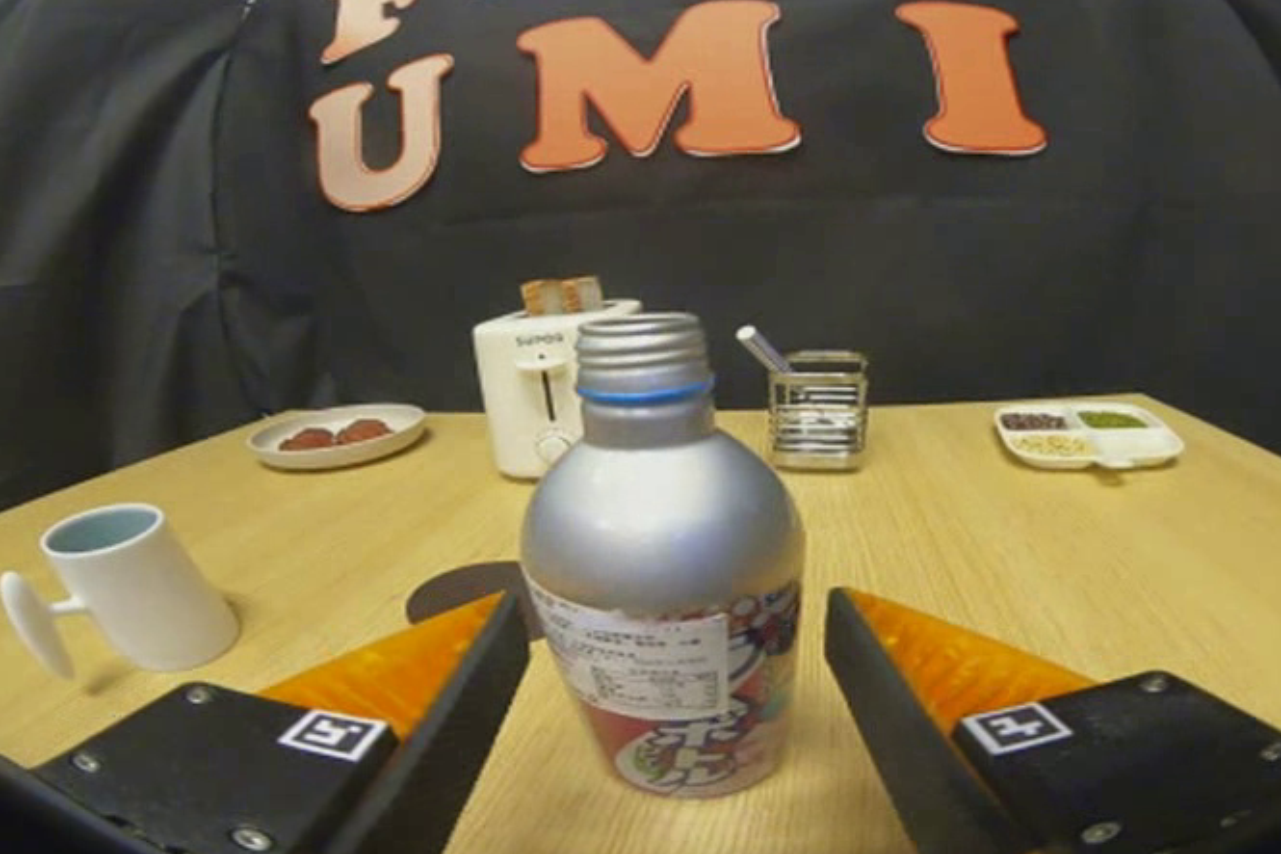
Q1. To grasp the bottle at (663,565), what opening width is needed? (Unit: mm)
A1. 72 mm.

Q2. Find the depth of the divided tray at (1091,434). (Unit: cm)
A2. 46.9 cm.

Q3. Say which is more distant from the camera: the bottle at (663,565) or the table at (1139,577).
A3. The table.

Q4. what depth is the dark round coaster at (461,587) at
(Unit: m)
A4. 0.361 m.

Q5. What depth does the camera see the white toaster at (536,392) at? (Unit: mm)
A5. 533 mm.

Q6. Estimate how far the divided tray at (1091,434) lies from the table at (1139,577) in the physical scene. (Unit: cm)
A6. 23.4 cm.

